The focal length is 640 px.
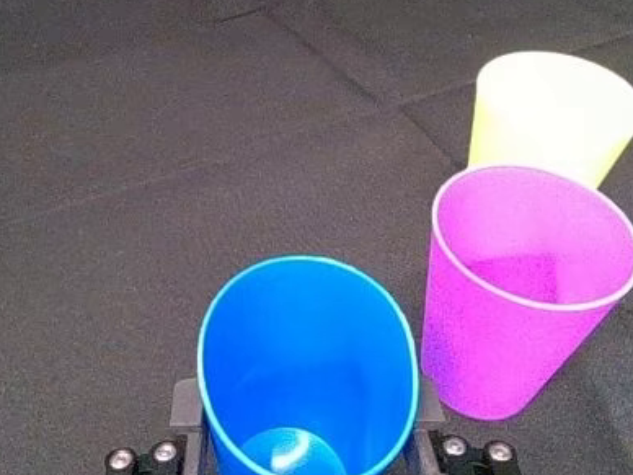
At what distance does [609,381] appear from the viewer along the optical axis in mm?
270

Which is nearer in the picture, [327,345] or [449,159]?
[327,345]

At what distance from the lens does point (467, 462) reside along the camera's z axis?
157mm

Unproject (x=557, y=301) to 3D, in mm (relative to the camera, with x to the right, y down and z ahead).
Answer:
(90, 24, 251)

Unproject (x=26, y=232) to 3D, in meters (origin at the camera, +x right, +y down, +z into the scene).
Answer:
(-0.141, -0.002, 0.301)

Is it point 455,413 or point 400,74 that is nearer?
point 455,413

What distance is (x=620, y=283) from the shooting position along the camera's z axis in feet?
0.672

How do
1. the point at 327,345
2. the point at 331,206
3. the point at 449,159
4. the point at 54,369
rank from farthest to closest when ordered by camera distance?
the point at 449,159, the point at 331,206, the point at 54,369, the point at 327,345

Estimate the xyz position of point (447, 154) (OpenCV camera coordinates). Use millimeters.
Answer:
(72, -47, 363)

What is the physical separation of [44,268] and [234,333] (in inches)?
5.86

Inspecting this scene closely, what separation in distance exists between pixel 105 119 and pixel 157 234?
101 mm

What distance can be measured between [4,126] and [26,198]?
0.221ft

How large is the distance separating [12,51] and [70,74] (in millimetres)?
54

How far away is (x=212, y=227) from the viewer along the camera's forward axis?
1.024ft

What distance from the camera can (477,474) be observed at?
0.513 feet

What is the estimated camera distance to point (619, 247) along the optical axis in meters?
0.215

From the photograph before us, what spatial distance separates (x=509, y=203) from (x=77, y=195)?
210mm

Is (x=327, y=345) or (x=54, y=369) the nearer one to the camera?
(x=327, y=345)

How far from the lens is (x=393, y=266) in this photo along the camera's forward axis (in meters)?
0.303

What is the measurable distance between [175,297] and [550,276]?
153 millimetres

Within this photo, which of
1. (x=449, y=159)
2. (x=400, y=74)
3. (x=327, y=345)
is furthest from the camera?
(x=400, y=74)

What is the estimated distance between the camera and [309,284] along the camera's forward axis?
0.178 metres

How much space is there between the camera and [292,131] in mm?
369
